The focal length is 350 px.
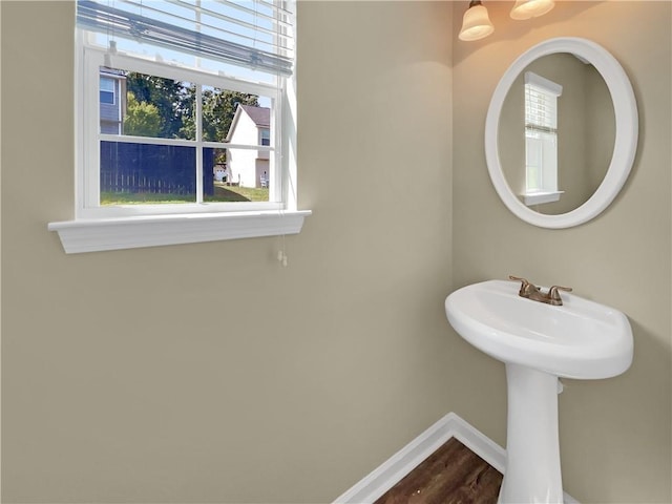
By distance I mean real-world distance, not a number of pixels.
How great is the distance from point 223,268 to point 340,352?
584mm

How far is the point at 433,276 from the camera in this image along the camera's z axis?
5.65 feet

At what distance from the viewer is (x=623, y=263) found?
4.09ft

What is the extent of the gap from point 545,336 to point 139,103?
5.16 feet

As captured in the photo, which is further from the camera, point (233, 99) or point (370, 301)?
point (370, 301)

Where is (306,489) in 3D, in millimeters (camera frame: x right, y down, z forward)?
(-112, 890, 1310)

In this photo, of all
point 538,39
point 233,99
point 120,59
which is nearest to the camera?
point 120,59

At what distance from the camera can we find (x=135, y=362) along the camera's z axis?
0.93 metres

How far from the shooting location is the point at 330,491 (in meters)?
1.39

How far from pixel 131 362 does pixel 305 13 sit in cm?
120

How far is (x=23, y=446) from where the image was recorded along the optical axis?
2.62 ft

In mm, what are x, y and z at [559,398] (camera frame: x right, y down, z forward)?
(932, 612, 1463)

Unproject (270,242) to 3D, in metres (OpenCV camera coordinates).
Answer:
(-0.21, -0.03, 1.14)

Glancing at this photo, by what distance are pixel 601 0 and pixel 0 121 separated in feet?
5.98

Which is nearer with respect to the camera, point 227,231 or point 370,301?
point 227,231

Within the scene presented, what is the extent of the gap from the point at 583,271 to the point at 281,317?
1156 millimetres

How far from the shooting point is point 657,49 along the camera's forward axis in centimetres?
114

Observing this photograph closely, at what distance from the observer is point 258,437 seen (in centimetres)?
117

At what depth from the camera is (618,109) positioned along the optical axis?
122 centimetres

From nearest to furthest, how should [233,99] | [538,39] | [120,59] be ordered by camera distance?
[120,59], [233,99], [538,39]

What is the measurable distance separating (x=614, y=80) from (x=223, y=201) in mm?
1402

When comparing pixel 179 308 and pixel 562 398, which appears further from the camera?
pixel 562 398

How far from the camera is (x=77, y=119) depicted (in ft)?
2.77
